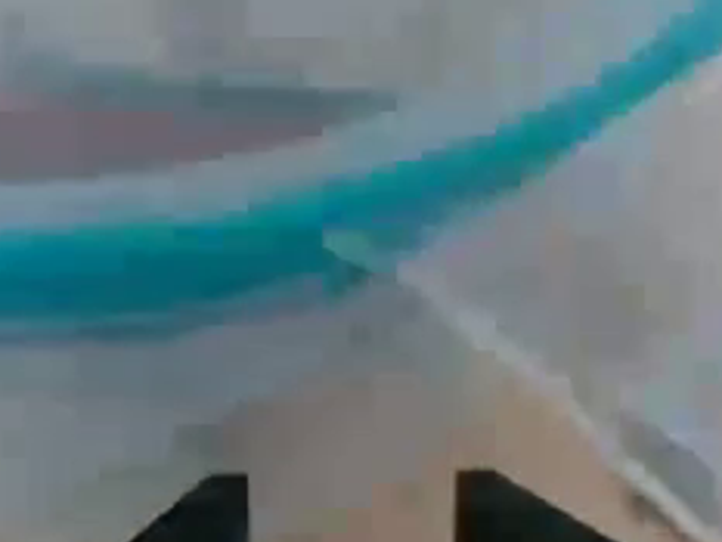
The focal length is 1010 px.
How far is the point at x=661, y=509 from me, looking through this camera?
15.3 cm
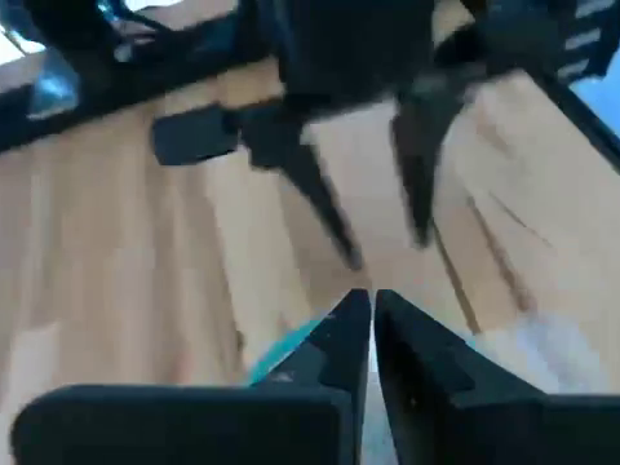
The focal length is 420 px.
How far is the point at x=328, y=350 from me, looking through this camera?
7.0 cm
